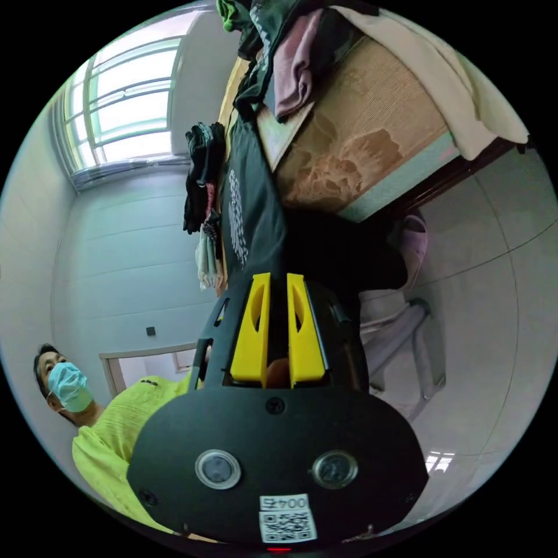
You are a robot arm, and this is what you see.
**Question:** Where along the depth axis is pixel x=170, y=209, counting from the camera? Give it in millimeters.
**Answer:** Somewhere near 1999 millimeters.

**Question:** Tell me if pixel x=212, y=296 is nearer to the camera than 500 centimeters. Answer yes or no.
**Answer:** Yes.

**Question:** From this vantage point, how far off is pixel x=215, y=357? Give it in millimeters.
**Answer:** It's 65 millimeters away.

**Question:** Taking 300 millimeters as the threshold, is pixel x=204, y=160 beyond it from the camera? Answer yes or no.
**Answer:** Yes.

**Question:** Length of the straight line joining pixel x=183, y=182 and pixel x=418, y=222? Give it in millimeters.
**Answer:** 3121 millimeters

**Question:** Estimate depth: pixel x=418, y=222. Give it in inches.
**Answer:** 18.5 inches, roughly.

